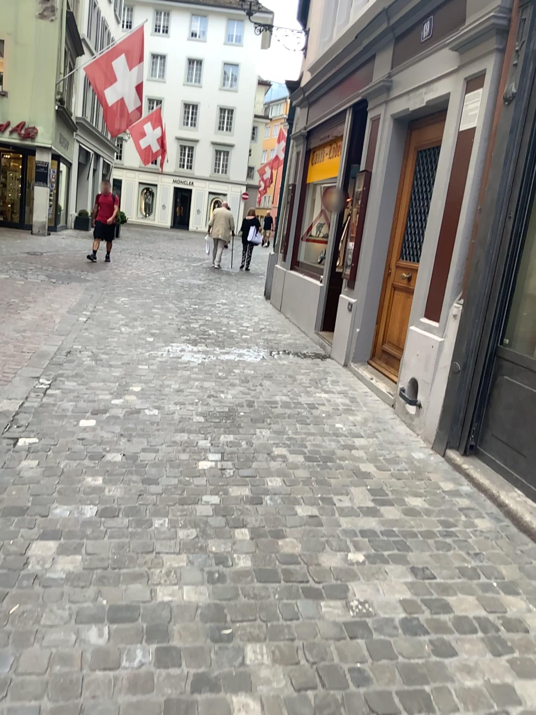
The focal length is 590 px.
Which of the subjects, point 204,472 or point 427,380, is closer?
point 204,472

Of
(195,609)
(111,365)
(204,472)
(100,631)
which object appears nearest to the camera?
(100,631)

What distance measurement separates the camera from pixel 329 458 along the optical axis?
11.7ft

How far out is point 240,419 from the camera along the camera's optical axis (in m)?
4.08

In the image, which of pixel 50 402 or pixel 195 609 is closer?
pixel 195 609

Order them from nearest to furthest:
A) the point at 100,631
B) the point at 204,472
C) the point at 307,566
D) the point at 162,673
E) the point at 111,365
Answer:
the point at 162,673 → the point at 100,631 → the point at 307,566 → the point at 204,472 → the point at 111,365

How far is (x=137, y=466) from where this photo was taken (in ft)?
10.5

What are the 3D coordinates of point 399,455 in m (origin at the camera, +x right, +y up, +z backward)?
(0.83, -0.67, -3.74)

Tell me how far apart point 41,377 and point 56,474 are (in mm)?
1663

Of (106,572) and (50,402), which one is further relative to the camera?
(50,402)

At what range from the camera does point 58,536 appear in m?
2.46

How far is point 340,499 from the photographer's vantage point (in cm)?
304

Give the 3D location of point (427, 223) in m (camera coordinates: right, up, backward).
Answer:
(1.12, 0.88, -4.15)

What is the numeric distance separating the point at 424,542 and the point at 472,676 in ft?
2.69

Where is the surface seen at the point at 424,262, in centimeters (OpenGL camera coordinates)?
(110, 61, -414)

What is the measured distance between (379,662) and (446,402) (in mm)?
2059

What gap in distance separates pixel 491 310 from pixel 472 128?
1229 millimetres

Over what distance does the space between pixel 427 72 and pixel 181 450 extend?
339 centimetres

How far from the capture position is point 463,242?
368 centimetres

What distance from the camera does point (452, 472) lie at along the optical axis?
353 centimetres

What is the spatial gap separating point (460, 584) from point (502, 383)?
137 centimetres

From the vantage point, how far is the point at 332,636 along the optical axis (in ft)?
6.67

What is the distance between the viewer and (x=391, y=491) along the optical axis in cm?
320
